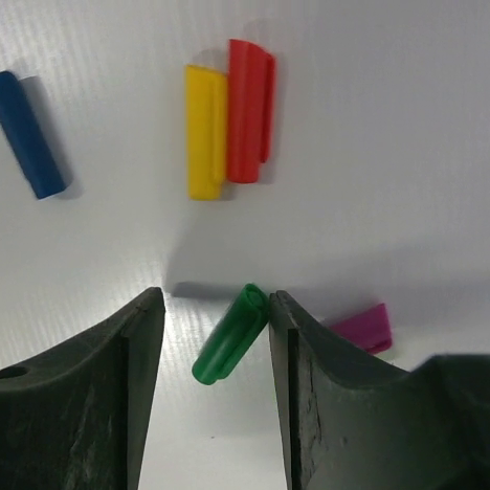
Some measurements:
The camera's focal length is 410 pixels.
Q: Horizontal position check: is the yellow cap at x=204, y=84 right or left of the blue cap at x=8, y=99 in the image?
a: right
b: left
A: a
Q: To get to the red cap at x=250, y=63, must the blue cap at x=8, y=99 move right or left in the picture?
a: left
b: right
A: b
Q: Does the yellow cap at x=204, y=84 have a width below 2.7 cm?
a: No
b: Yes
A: b
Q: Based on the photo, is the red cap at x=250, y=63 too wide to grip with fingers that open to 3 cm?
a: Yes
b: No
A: b
